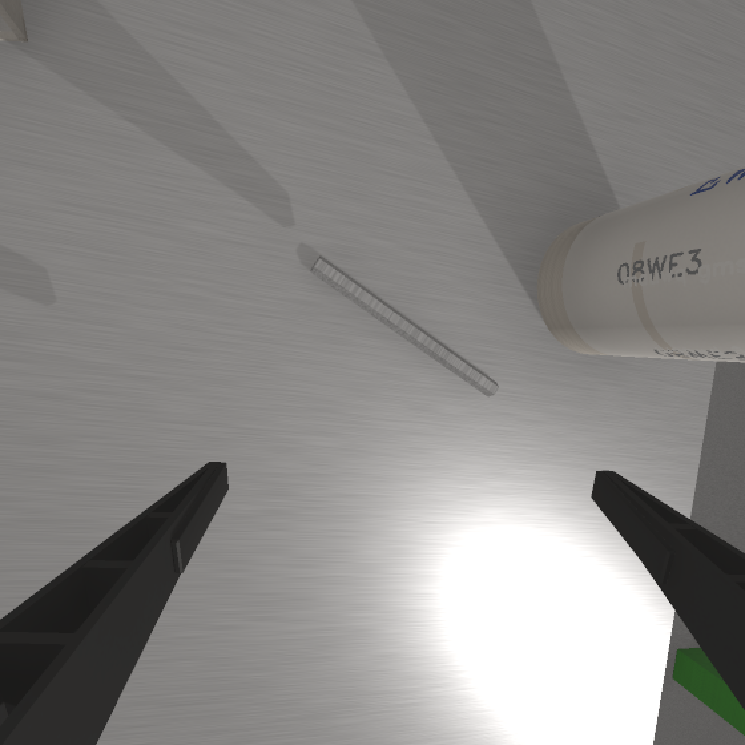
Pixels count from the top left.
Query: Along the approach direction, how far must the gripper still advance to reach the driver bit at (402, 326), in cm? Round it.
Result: 6 centimetres
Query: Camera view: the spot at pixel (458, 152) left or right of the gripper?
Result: right
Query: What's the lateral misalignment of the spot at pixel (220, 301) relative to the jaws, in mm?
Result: 59 millimetres left
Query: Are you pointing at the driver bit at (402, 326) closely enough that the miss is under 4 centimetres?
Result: yes
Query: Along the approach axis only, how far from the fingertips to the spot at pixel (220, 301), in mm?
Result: 53 millimetres
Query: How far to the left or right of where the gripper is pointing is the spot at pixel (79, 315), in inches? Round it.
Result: 4 inches left
